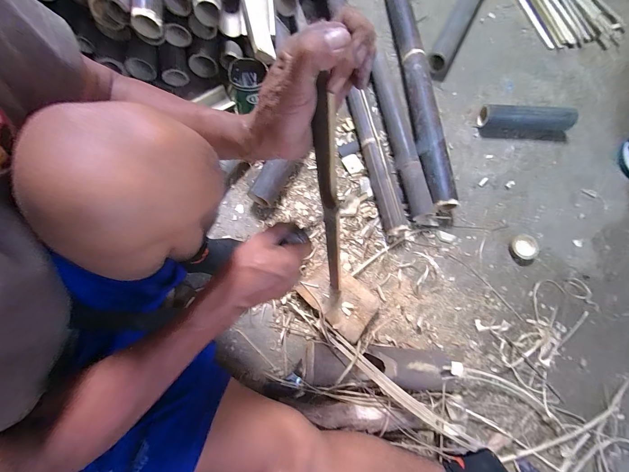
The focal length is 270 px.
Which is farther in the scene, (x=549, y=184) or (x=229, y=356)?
(x=549, y=184)

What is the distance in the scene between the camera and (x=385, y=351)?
0.59 m

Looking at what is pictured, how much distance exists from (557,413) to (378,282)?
0.46m

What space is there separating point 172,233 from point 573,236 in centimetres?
90.0

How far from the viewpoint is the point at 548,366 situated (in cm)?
61.4

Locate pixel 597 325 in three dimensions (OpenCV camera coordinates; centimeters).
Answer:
(66.2, 21.1, 64.2)

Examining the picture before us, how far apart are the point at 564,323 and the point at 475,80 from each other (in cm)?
69.7

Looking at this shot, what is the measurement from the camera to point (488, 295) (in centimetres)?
65.8

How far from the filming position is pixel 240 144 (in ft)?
0.89

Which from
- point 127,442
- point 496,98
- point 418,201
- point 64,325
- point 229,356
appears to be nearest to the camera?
point 64,325

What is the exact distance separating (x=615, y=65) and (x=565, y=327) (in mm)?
838

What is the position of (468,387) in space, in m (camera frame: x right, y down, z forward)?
(0.338, 0.333, 0.602)

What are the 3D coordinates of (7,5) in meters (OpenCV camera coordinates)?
(-0.230, -0.172, 0.205)

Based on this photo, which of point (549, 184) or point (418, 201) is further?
point (549, 184)

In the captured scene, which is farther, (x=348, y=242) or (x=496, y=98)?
(x=496, y=98)

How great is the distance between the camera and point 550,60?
0.83 metres

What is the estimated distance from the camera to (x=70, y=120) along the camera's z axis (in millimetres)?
162

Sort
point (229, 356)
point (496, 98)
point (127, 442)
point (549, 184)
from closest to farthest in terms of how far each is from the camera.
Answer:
1. point (127, 442)
2. point (229, 356)
3. point (549, 184)
4. point (496, 98)

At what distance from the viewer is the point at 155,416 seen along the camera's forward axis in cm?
37.8

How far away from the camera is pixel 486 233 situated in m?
0.70

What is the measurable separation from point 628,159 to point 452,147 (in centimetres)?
47.1

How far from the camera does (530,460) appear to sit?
0.56 metres

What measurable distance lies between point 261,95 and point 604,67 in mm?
1170
